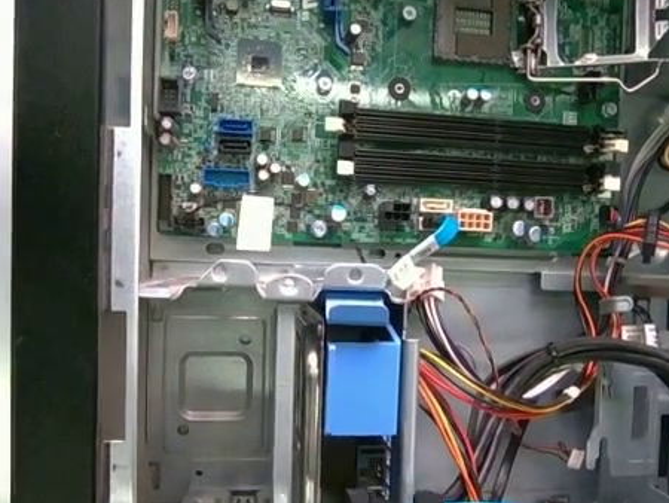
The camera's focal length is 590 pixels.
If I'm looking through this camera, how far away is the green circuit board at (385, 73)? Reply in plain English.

About 30.6 cm from the camera.

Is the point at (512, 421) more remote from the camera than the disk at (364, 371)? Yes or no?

yes

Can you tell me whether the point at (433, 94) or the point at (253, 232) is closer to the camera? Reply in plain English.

The nearer one is the point at (253, 232).

